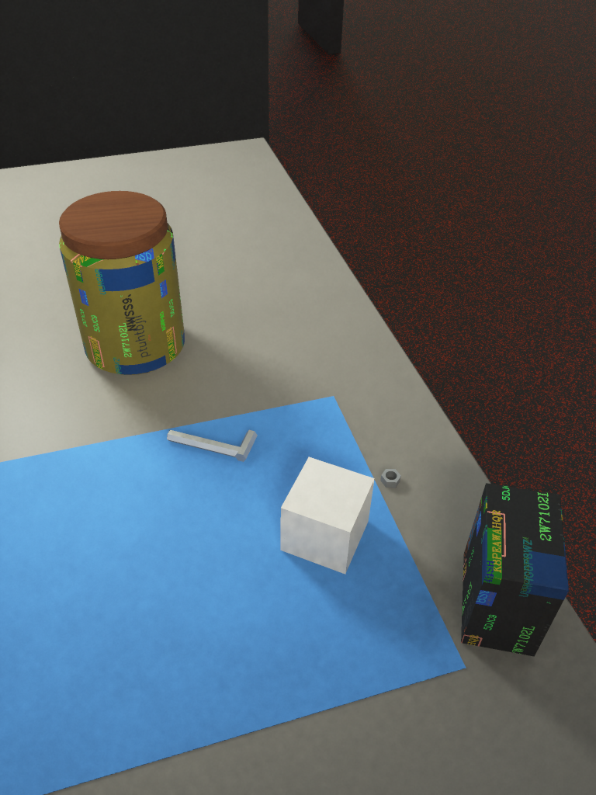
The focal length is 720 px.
the jar located at <123, 281> behind the box located at <514, 570> (depth)	15.0 cm
distance between the hex key located at <216, 445> and the jar located at <123, 281>	14.4 cm
front-most of the hex key located at <216, 445>, the surface at <500, 595>	the surface at <500, 595>
